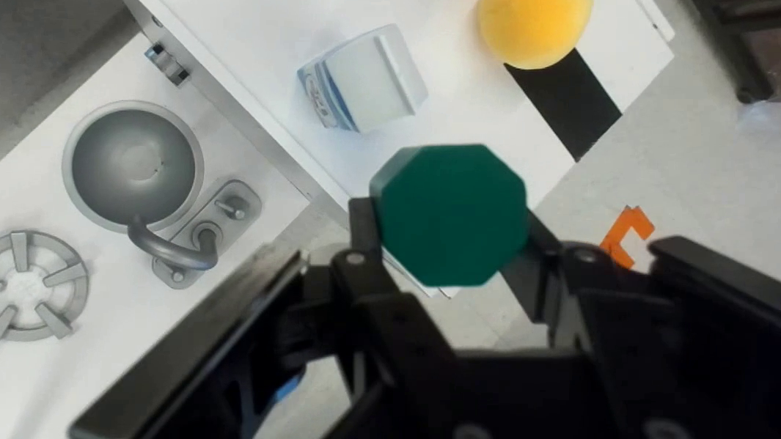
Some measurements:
### For a two-finger grasp, how wide is the green block @ (445, 190)?
a) 0.041 m
b) 0.087 m
c) 0.182 m
d) 0.020 m
a)

### What's the z-distance of the green block @ (445, 190) from the camera?
a) 0.076 m
b) 0.148 m
b)

